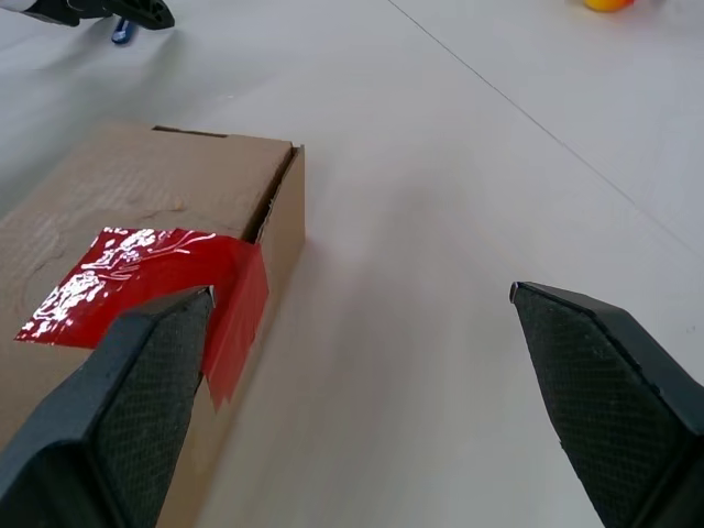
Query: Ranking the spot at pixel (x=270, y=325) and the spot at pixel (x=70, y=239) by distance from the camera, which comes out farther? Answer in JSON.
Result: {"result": "spot at pixel (x=270, y=325)"}
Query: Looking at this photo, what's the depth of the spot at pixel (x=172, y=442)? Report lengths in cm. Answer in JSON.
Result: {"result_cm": 7.6}
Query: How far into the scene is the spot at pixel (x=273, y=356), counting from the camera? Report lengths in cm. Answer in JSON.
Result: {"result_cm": 18.3}
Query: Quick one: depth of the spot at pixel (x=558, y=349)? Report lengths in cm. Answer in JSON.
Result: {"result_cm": 8.2}
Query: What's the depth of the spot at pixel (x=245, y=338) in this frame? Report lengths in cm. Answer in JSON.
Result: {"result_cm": 14.8}
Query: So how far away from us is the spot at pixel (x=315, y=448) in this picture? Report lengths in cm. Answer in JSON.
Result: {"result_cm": 15.6}
